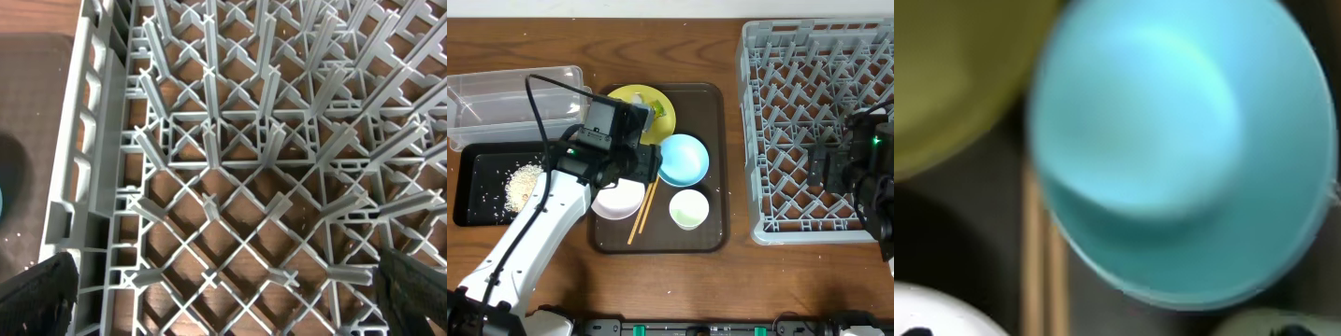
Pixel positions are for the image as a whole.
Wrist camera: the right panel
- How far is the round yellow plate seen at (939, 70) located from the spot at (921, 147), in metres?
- Approx. 0.035 m
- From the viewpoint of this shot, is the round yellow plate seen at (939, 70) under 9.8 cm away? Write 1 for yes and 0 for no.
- 0
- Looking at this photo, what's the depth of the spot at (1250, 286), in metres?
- Approx. 0.191 m
